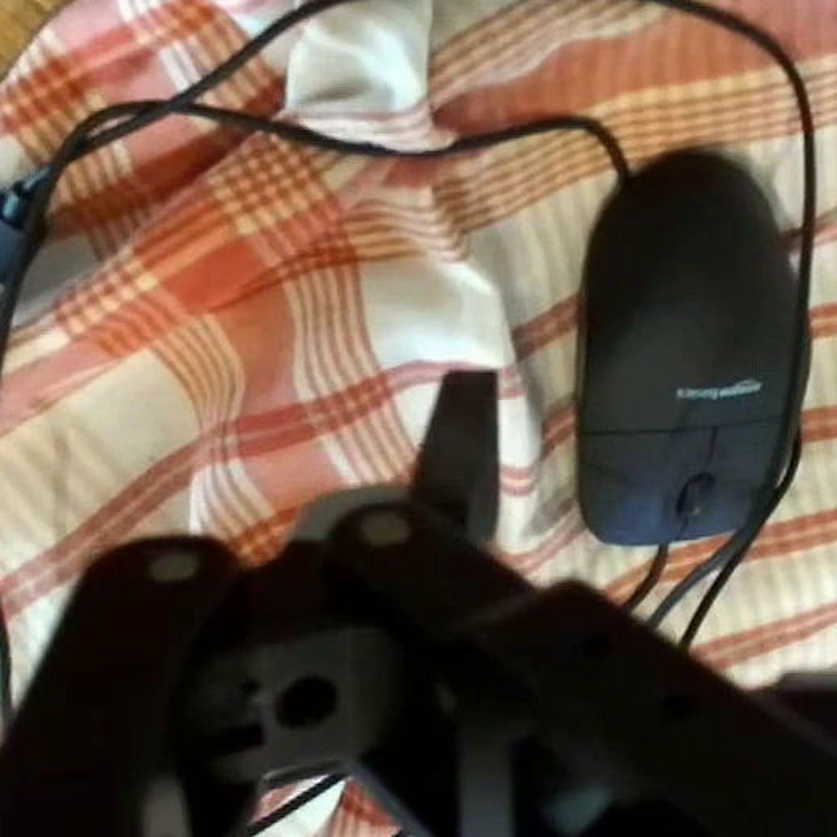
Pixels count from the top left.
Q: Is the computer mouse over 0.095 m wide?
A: Nope.
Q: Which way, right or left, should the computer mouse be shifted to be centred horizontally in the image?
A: Left.
